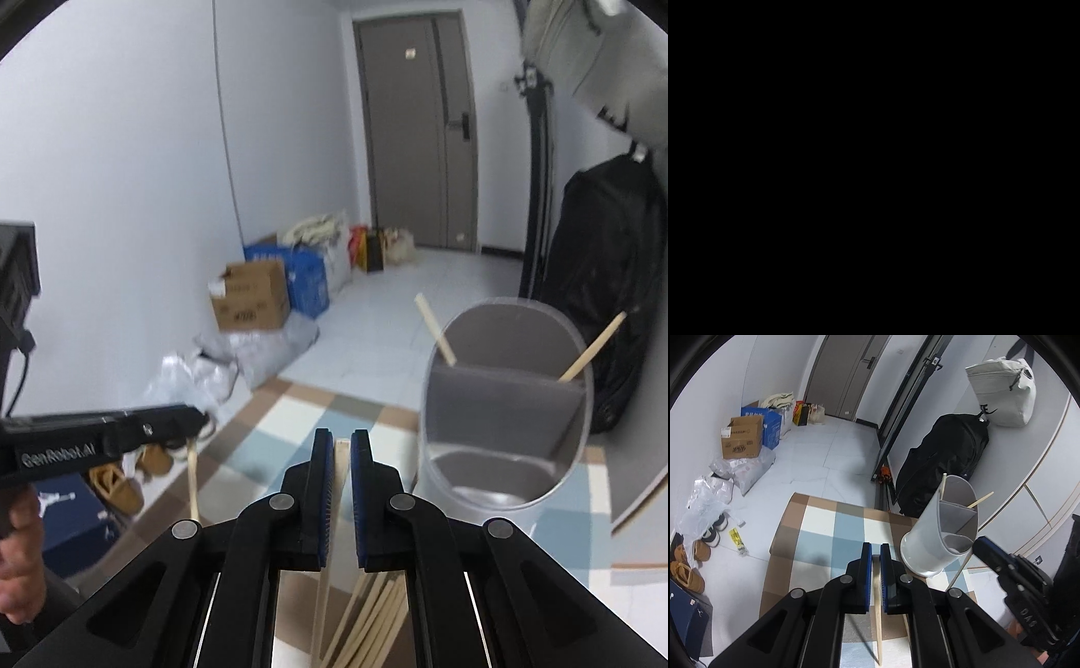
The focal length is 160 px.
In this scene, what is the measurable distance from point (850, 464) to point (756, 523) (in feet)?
2.798

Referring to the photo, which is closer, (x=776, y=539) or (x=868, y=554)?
(x=868, y=554)

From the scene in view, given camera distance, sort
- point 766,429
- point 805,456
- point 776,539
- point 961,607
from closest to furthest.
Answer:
point 961,607 → point 776,539 → point 766,429 → point 805,456

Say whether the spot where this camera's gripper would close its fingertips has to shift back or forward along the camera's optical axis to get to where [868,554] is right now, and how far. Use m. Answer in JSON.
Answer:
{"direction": "back", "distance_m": 0.032}

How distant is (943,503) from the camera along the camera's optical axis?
9.01 inches

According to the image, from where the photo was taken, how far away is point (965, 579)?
1.050 ft

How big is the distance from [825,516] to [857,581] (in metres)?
0.245

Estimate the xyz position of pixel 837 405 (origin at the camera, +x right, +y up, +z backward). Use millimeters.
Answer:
(-539, 1522, -1895)

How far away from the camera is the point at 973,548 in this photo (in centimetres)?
12.9

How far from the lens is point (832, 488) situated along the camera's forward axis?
97.7cm

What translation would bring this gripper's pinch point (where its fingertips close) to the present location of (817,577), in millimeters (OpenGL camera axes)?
(-87, -69, -87)

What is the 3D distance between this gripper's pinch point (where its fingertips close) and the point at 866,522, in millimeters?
208

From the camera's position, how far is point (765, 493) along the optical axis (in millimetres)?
736

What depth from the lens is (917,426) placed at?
0.978 m

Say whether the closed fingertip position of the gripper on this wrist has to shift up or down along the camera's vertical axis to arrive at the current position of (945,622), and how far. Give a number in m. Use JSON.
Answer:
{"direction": "down", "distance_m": 0.020}

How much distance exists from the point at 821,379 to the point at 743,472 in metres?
1.864

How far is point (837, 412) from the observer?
1969 millimetres

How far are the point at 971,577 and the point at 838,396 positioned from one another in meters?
2.439

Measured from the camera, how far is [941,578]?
0.986 feet

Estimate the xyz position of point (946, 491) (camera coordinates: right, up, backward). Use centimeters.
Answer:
(12.3, 3.3, -25.0)

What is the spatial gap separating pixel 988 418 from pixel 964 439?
5.52 inches

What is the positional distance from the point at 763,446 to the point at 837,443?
29.84 inches

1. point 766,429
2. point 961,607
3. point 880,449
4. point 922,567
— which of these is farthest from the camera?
point 880,449

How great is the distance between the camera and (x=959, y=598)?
58 mm

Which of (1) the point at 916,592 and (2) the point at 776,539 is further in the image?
(2) the point at 776,539

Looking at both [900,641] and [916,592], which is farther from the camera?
[900,641]

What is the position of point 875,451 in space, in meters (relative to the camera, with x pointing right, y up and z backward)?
(0.016, 0.620, -1.598)
